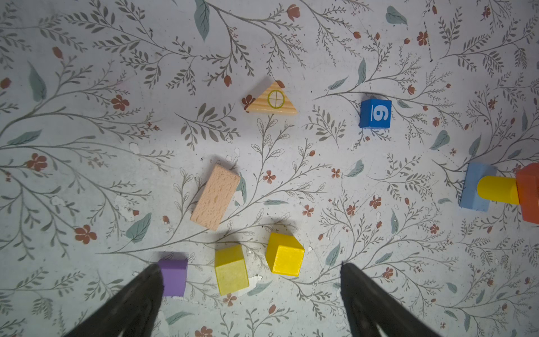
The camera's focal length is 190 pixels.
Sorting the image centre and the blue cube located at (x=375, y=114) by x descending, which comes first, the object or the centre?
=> the object
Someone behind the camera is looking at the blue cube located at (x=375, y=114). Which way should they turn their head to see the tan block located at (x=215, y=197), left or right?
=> left
